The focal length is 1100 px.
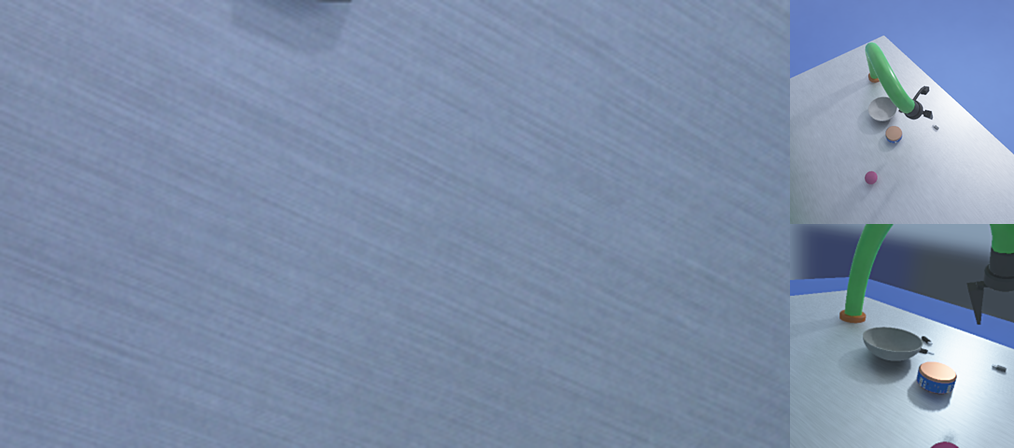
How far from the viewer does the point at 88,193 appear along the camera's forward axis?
233 mm

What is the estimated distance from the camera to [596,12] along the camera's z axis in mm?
276

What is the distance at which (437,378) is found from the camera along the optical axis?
28.6 cm

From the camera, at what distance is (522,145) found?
0.28 meters

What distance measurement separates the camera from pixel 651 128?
29.2 cm

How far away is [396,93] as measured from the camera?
0.26 meters
